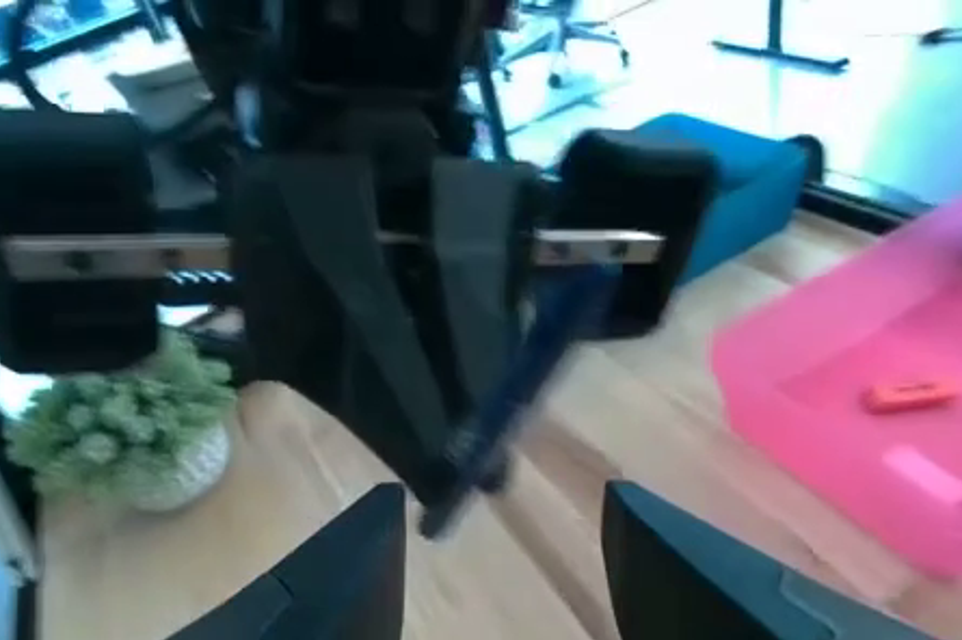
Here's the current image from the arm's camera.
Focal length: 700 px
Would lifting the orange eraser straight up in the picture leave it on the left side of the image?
No.
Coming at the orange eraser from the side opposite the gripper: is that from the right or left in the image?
Right.
